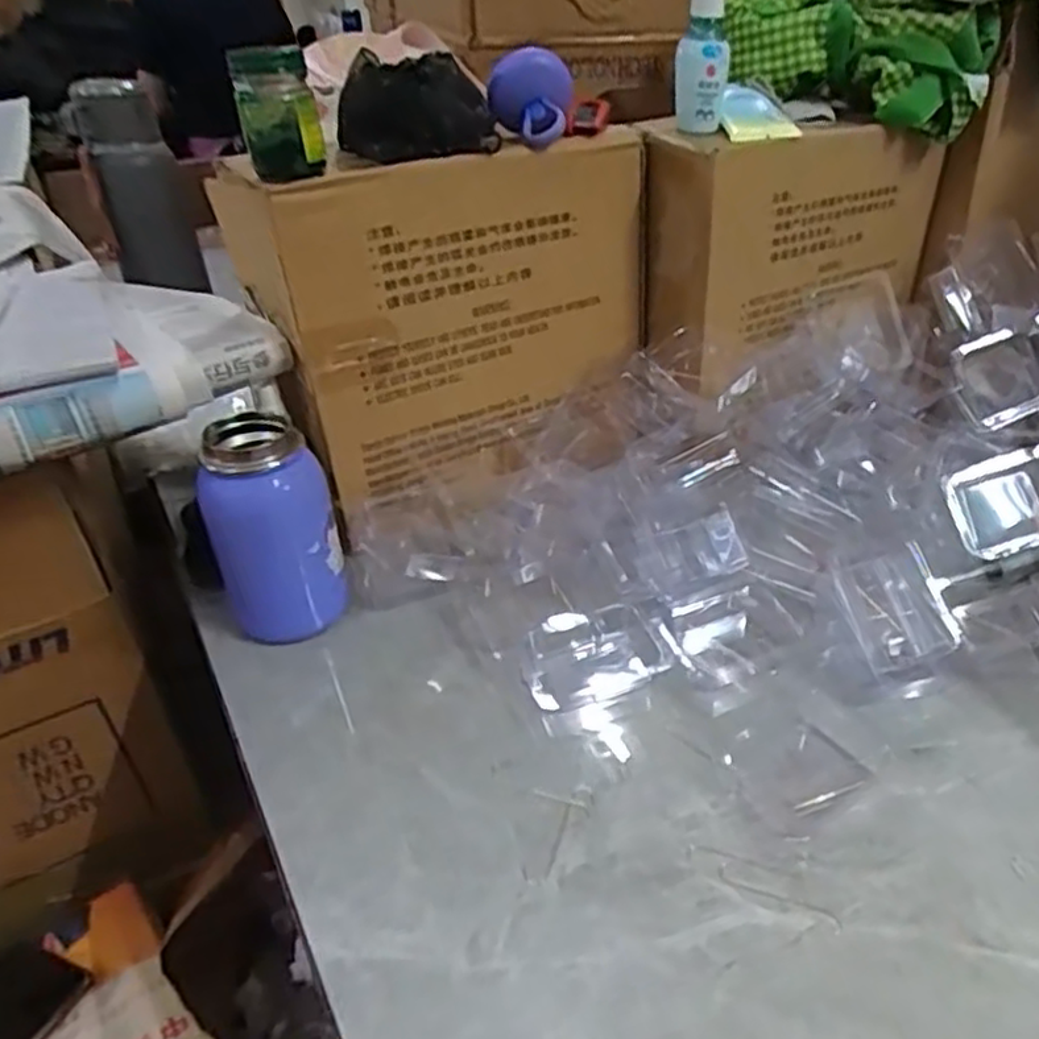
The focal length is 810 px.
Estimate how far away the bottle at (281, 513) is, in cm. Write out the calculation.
Edges: (235, 415), (304, 640)
Actual size ≈ 15.1 cm
Size in pixels = sqrt((304 - 235)^2 + (640 - 415)^2) = 235 px
Depth = focal length * actual size / size in pixels = 810 * 15.1 / 235 = 52.0 cm
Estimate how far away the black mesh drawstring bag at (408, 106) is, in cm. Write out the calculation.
Edges: (336, 136), (500, 136)
Actual size ≈ 10.8 cm
Size in pixels = 500 - 336 = 164 px
Depth = focal length * actual size / size in pixels = 810 * 10.8 / 164 = 53.3 cm
